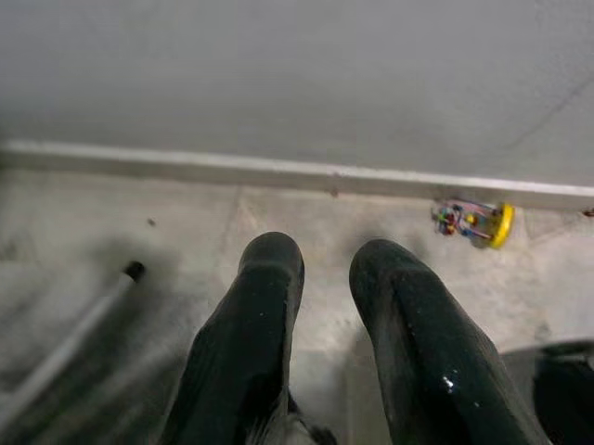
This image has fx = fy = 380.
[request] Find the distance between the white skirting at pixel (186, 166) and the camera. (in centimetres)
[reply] 64.9 centimetres.
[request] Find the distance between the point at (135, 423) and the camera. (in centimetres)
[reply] 60.8 centimetres.
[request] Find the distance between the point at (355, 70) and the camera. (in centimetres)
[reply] 39.3 centimetres.
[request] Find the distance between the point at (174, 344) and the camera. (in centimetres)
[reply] 63.8 centimetres.
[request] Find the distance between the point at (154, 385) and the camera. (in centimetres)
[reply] 62.2 centimetres.
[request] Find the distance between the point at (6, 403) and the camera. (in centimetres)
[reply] 48.2 centimetres.
